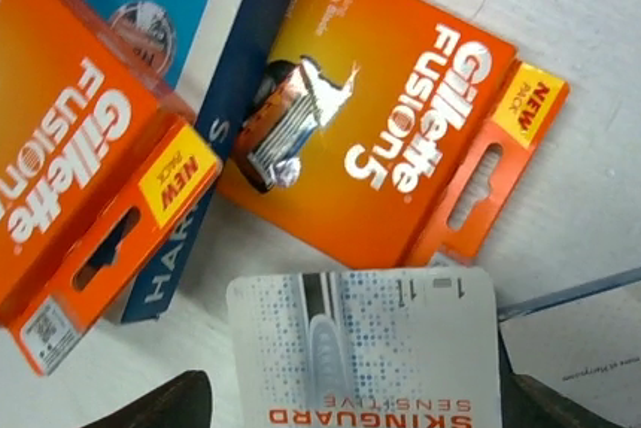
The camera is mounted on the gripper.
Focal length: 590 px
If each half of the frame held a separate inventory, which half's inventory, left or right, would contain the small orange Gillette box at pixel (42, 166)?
left
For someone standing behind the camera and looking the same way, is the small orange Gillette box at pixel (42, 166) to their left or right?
left
